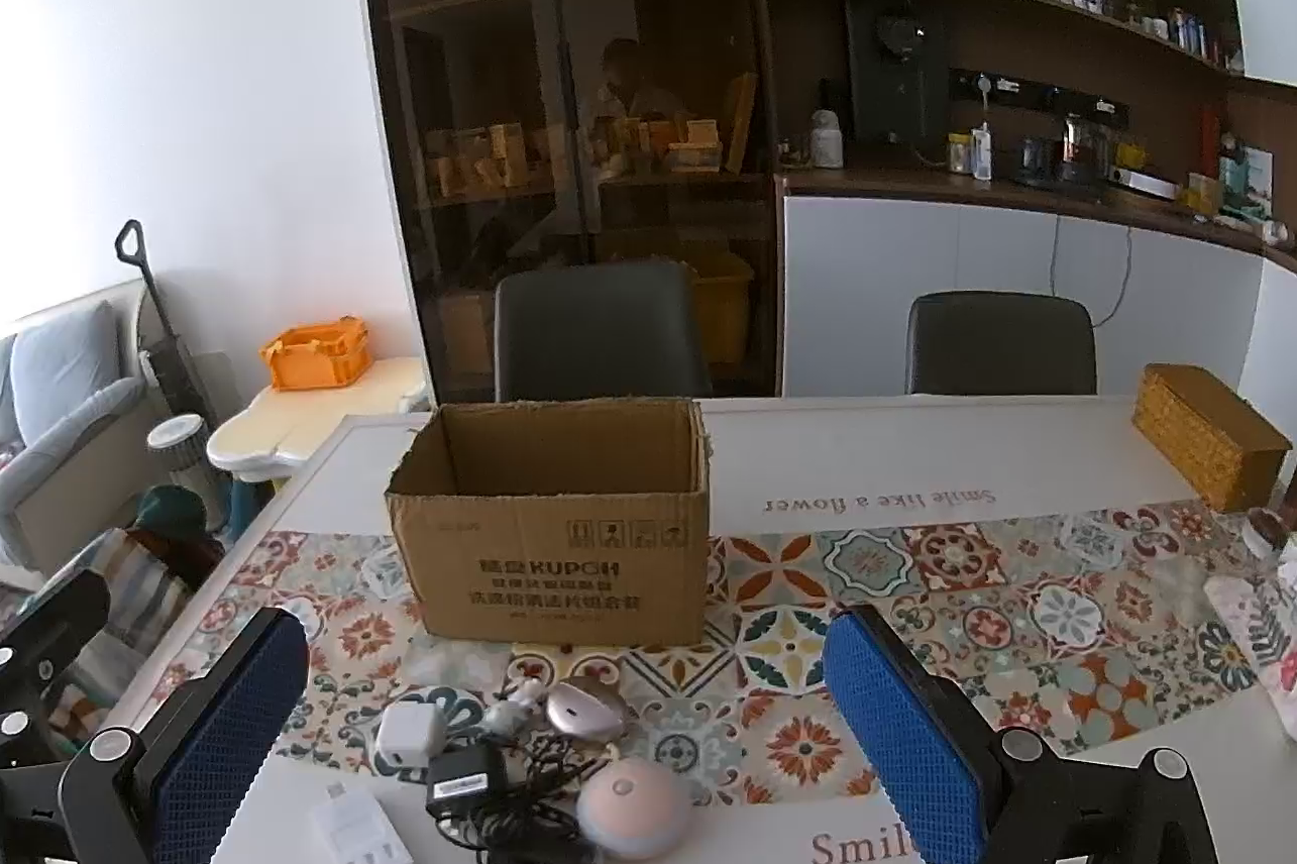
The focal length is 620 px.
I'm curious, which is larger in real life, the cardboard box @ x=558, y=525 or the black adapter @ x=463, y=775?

cardboard box

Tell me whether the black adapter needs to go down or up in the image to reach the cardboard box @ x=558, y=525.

up

